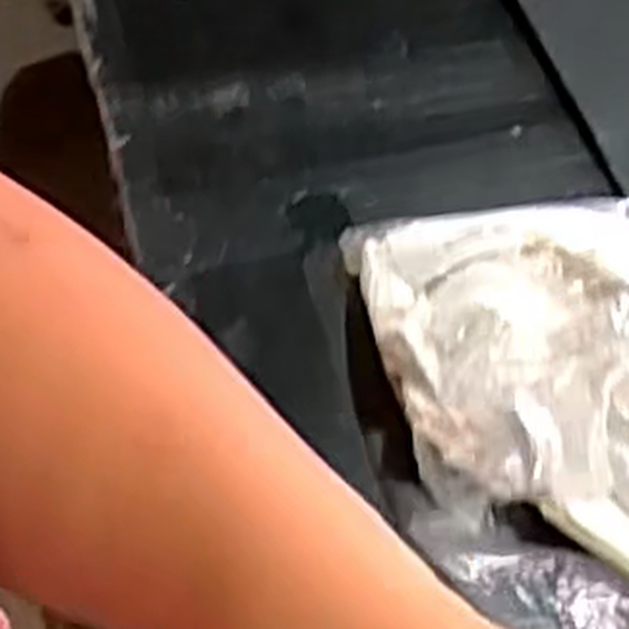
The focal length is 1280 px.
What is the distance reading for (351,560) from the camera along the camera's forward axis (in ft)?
1.19

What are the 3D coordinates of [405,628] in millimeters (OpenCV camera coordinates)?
(25, 85, 359)

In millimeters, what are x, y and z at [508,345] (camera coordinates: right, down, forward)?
(74, 12, 493)

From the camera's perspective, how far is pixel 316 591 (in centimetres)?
35.8

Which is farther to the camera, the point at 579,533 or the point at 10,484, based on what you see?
the point at 579,533

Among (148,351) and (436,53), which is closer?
(148,351)

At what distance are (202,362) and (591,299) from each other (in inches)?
7.36

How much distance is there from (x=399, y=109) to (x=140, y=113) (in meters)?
0.13

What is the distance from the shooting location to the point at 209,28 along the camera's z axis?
0.64 m

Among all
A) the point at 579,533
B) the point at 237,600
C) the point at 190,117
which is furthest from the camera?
the point at 190,117

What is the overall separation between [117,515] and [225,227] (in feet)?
0.79

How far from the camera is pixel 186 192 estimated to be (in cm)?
59.4

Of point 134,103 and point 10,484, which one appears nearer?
point 10,484

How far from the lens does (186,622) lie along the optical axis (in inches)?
14.27

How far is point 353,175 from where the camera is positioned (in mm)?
597

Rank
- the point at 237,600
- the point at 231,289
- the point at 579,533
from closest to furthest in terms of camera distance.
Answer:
the point at 237,600 < the point at 579,533 < the point at 231,289

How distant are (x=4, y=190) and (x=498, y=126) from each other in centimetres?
29.8

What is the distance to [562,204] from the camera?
55.1 centimetres

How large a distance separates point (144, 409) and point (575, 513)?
206 mm

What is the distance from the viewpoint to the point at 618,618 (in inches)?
18.29

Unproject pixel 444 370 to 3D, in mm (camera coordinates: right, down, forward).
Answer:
(50, 21, 497)

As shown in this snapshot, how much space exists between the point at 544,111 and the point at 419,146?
6.6 centimetres

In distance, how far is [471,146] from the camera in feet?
1.99
